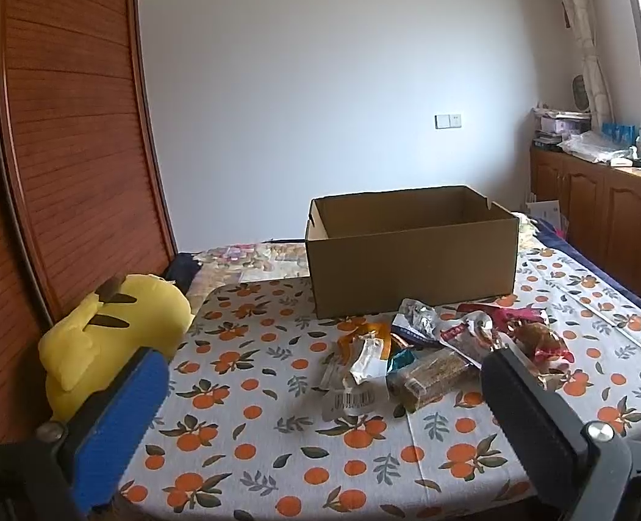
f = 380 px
If I'm looking through this camera, how far away is the surface at <491, 101>, in meters? Format: JSON
=> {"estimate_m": 2.06}
Seen from the camera, which is farther off, the surface at <376, 74> or the surface at <148, 262>? Format: JSON
=> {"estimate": "surface at <376, 74>"}
What distance is the surface at <203, 163> from the camera at, in meters? Format: JSON
=> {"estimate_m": 2.23}
